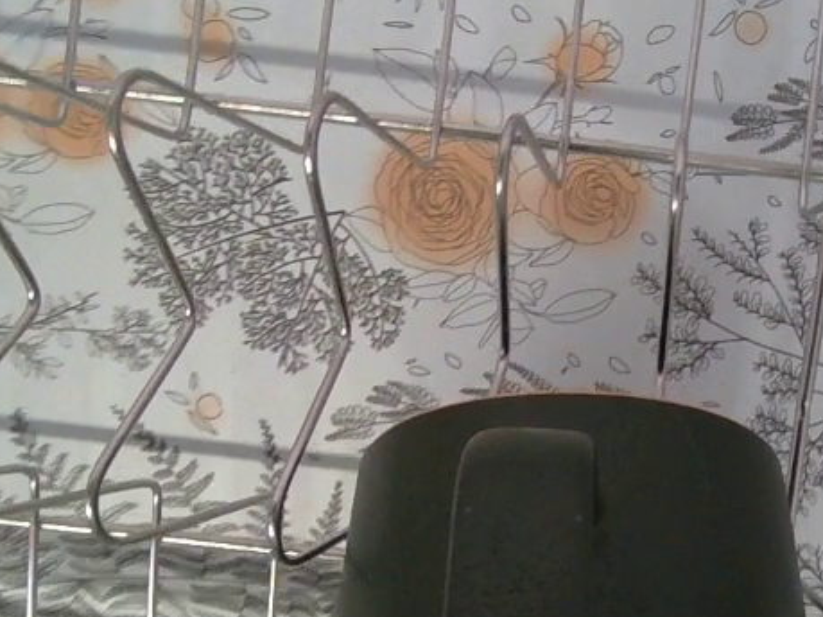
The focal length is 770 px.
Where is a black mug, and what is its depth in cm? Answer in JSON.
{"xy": [567, 512], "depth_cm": 7.9}
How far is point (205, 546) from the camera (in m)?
0.225
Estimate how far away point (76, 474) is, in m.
0.223
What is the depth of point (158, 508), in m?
0.224
